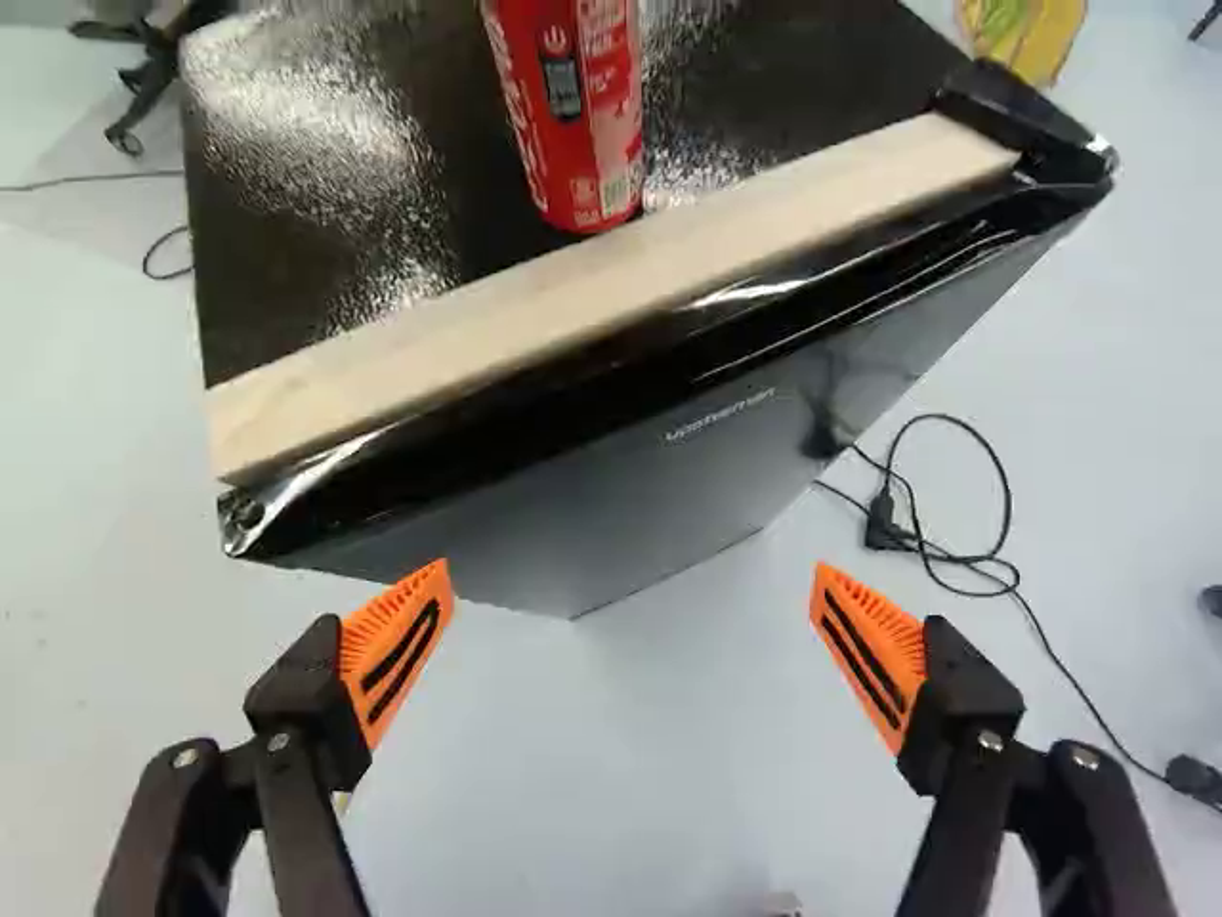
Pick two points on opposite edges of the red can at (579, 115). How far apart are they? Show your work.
True span: about 5.4 cm
Endpoints: (510, 117), (640, 114)
Span in the image = sqrt((640 - 510)^2 + (117 - 114)^2) = 130 px
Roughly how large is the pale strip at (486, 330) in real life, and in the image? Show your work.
True span: about 43.1 cm
Endpoints: (211, 439), (982, 136)
Span in the image = sqrt((982 - 211)^2 + (439 - 136)^2) = 828 px
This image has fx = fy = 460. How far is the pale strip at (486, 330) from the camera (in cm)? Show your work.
Distance = focal length * true span / span in the image = 460 * 43.1 / 828 = 23.9 cm
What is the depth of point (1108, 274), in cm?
117.3
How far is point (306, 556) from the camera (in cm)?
22.0
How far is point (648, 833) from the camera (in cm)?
81.7
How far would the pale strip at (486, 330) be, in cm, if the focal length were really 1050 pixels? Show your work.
Distance = focal length * true span / span in the image = 1050 * 43.1 / 828 = 54.7 cm
